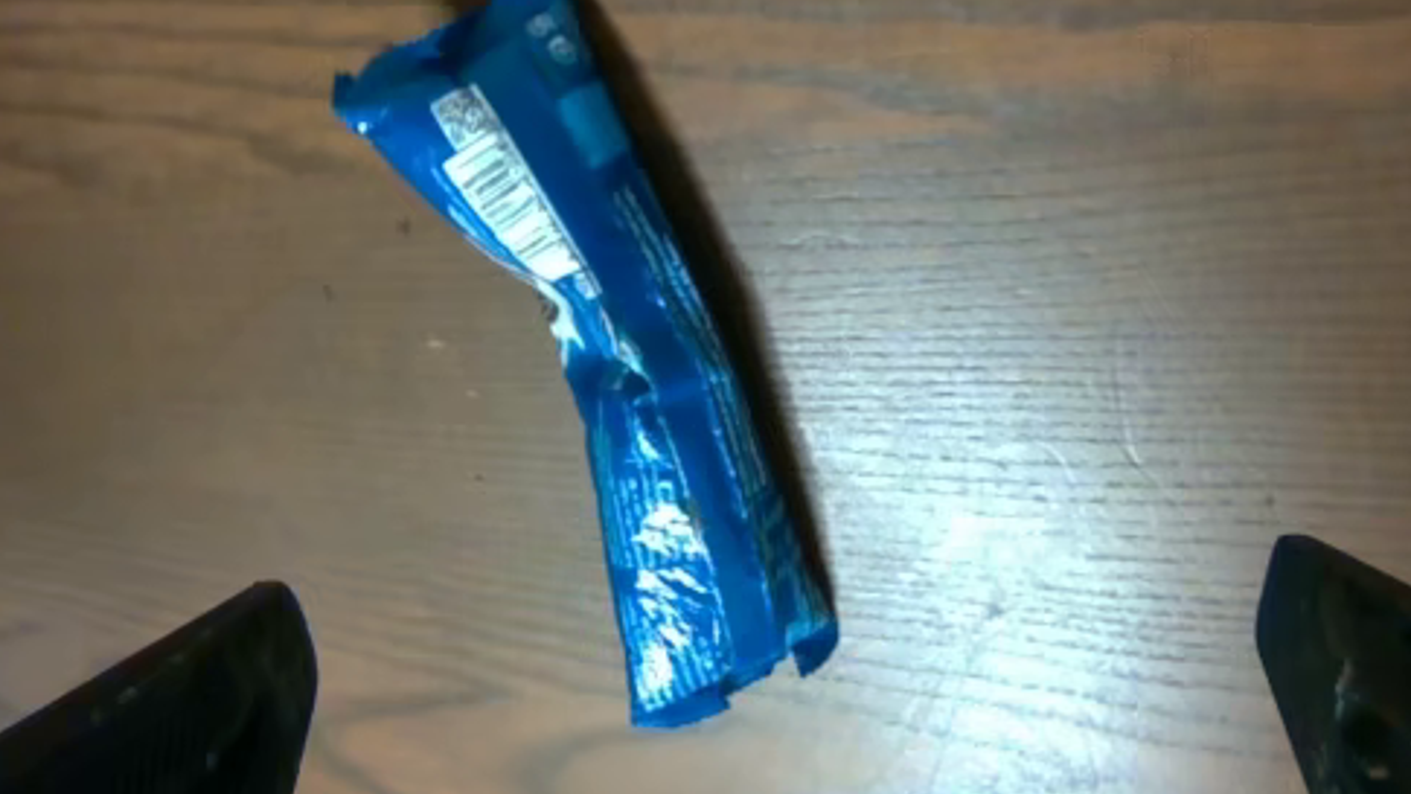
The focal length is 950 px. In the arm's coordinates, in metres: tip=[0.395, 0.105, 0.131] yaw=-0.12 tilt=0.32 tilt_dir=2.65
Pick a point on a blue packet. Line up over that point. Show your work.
Blue packet: at (478, 103)
Going straight down, the gripper lands at: (934, 262)
Error right in the picture ~ -0.097 m
Error up in the picture ~ 0.038 m
Picture right, in the arm's axes = (cos(yaw), sin(yaw)) = (cos(-0.12), sin(-0.12)) = (0.993, -0.120)
Picture up, in the arm's axes = (-sin(yaw), cos(yaw)) = (0.120, 0.993)
Move = error right * picture right + error up * picture up = -0.097 * (0.993, -0.120) + 0.038 * (0.120, 0.993) = (-0.092, 0.049) m
Goal = tip + move = (0.395, 0.105) + (-0.092, 0.049) = (0.303, 0.154) m
Distance to move = sqrt((-0.092)**2 + 0.049**2) = 0.104 m
Already lined up (within 0.02 m)? 0.104 >= 0.02, so no
